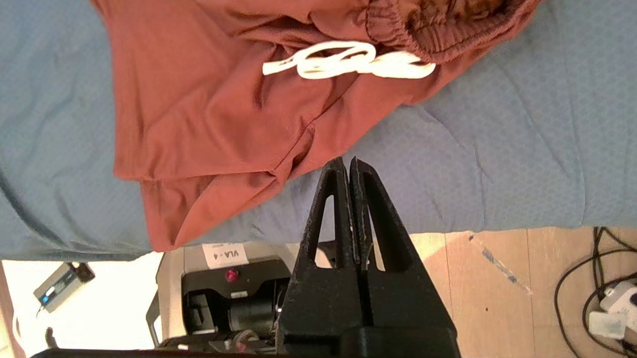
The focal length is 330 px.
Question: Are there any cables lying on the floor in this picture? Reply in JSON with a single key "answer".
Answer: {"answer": "yes"}

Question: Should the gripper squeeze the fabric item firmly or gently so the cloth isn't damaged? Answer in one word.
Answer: Gently

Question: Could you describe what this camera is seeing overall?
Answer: A black gripper points toward a blue-grey covered surface where a rust-coloured garment is lying. Beyond the edge of the surface, a light wooden floor is visible with some dark equipment on the left and tangled cables on the right.

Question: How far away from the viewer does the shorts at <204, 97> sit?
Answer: 33.0cm.

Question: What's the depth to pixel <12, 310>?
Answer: 132.8cm.

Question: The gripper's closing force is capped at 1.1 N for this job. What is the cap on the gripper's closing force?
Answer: 1.1 N

